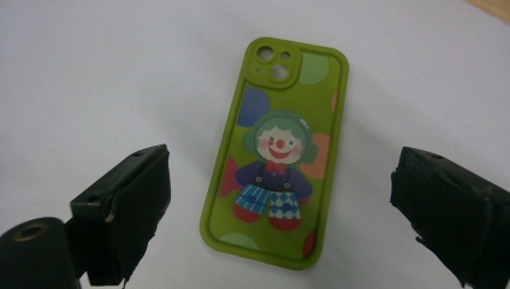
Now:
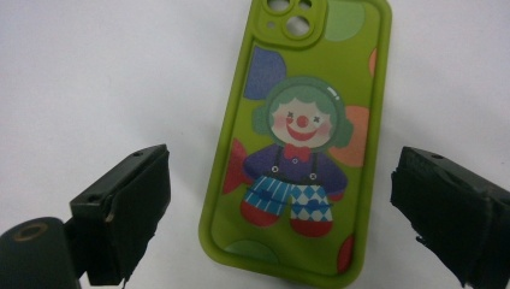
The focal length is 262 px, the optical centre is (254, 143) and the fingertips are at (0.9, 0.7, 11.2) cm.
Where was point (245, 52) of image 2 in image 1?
[239, 90]
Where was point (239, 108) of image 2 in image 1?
[233, 133]
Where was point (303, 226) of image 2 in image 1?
[279, 223]
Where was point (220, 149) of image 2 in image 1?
[218, 163]
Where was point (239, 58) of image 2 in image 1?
[235, 94]
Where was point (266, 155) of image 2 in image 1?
[252, 169]
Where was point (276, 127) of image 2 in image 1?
[260, 147]
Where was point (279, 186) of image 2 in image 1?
[261, 192]
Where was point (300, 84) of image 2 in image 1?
[279, 116]
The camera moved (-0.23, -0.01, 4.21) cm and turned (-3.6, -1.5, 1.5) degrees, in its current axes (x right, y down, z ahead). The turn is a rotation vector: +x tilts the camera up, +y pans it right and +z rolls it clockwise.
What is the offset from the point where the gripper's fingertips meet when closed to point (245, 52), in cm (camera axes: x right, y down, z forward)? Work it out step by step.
In image 1: (239, 90)
Lens distortion: small
With the camera's turn undone = (239, 90) rotated by (3.6, 1.5, -1.5) degrees = (244, 73)
Shift in y = 73 − 52 = 21 px
Pixels from centre = 73 − 143 = -70 px
Depth = (focal length × move down − pixels from centre × move ahead) / shift = (262 × (-0.01) − (-70) × 4.21) / 21 = (-2.62 − (-294.7)) / 21 = 292.08 / 21 = 13.9 cm
Right of the camera = (x − centre x) × depth / focal length = (245 − 254) × 13.9 / 262 = -0.5 cm
Down from the camera = (y − centre y) × depth / focal length = (52 − 143) × 13.9 / 262 = -4.8 cm
Offset = (right, down, depth) − fingertips = (-0.5, -4.8, 13.9) − (0.9, 0.7, 11.2) = (-1.4, -5.5, 2.7) cm
If I closed now, would that point be between the fingertips? no
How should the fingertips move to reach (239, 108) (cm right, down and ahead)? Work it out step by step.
In image 1: (233, 133)
Lens distortion: small
With the camera's turn undone = (233, 133) rotated by (3.6, 1.5, -1.5) degrees = (239, 117)
Shift in y = 117 − 108 = 9 px, too small to triangulate
Depth ≈ 13.2 cm
Right of the camera = (x − centre x) × depth / focal length = (239 − 254) × 13.2 / 262 = -0.8 cm
Down from the camera = (y − centre y) × depth / focal length = (108 − 143) × 13.2 / 262 = -1.8 cm
Offset = (right, down, depth) − fingertips = (-0.8, -1.8, 13.2) − (0.9, 0.7, 11.2) = (-1.7, -2.5, 2.0) cm
If I closed now, would that point be between the fingertips? no
